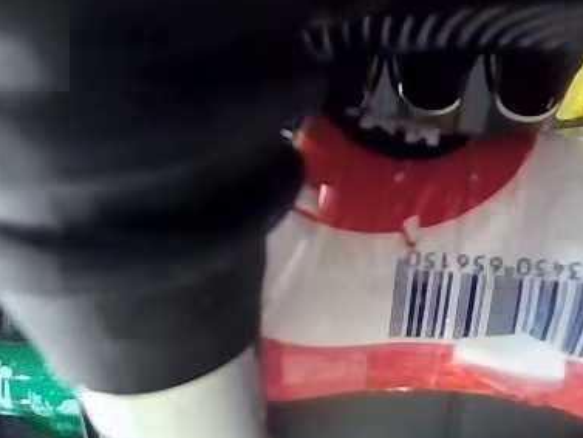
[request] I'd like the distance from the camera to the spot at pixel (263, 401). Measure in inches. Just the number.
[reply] 3.2
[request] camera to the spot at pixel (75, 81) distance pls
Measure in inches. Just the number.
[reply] 1.8
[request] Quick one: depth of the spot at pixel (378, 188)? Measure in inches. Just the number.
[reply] 3.7
